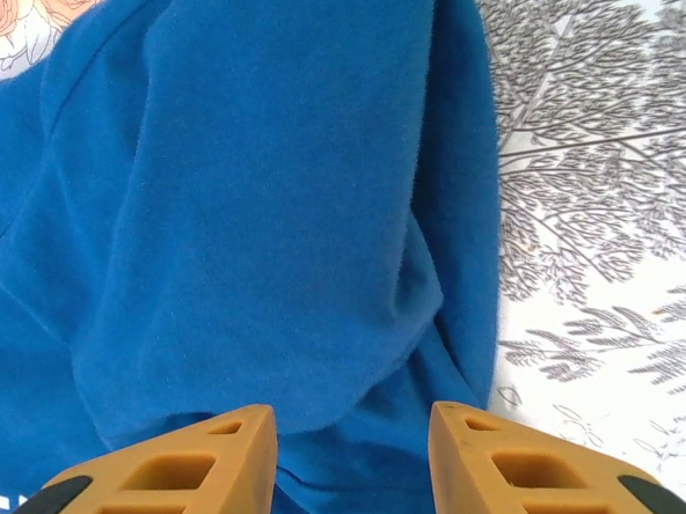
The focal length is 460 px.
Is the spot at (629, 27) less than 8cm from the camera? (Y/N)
N
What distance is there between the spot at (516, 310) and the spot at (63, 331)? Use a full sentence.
A string stretched from the spot at (516, 310) to the spot at (63, 331) would measure 16.5cm.
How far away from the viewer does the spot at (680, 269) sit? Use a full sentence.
The camera sees the spot at (680, 269) at a depth of 13.8cm.
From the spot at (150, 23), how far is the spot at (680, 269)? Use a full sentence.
A string stretched from the spot at (150, 23) to the spot at (680, 269) would measure 17.7cm.
